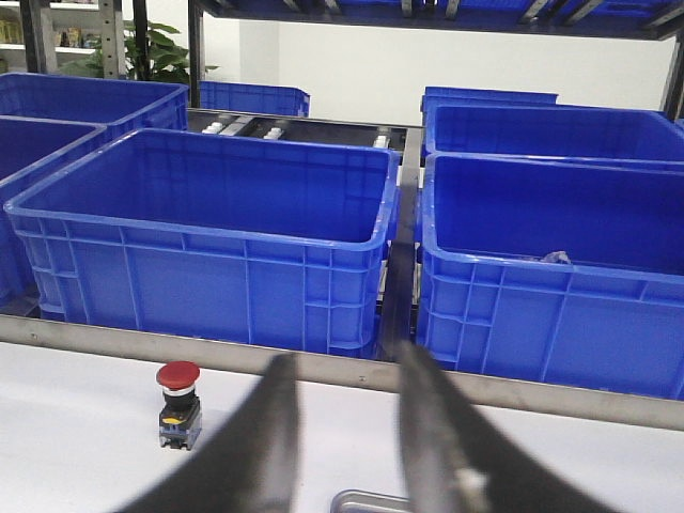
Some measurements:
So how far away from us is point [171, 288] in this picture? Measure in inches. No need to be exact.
I'd estimate 24 in.
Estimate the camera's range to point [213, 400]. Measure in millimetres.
It's 572 mm away.
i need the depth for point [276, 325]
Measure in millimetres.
Roughly 605 mm from the viewpoint.
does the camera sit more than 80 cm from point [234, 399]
no
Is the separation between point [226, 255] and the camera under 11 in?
no
